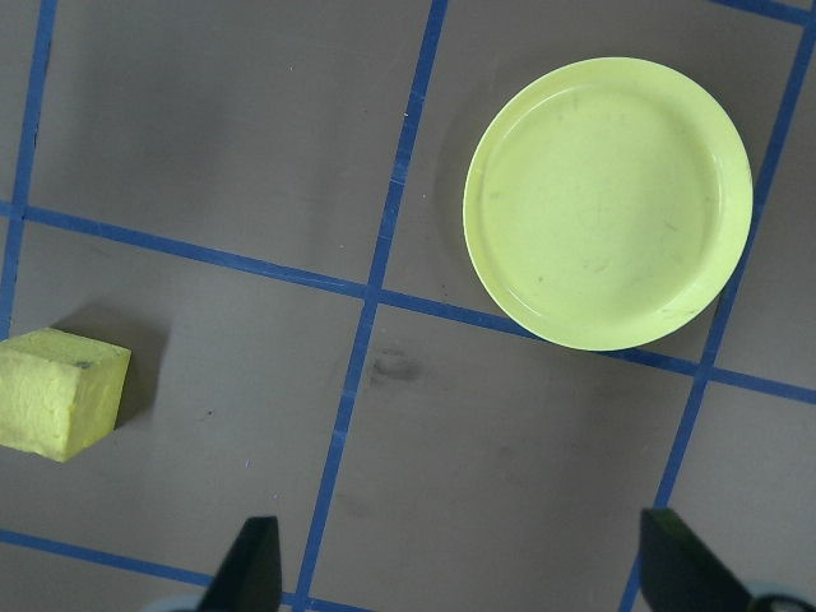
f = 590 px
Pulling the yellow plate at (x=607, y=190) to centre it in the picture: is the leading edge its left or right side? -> left
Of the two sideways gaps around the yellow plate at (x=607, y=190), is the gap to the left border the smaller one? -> no
